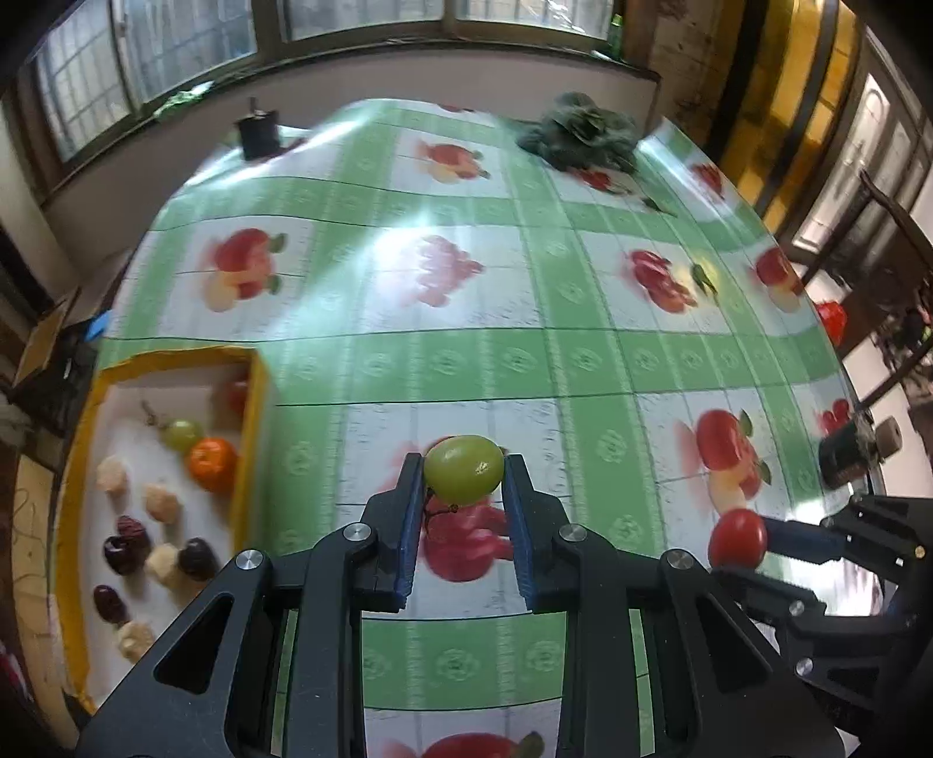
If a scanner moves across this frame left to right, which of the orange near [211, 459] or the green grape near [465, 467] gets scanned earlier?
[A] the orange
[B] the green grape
[A] the orange

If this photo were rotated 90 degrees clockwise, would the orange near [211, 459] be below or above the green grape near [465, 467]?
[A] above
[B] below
[A] above

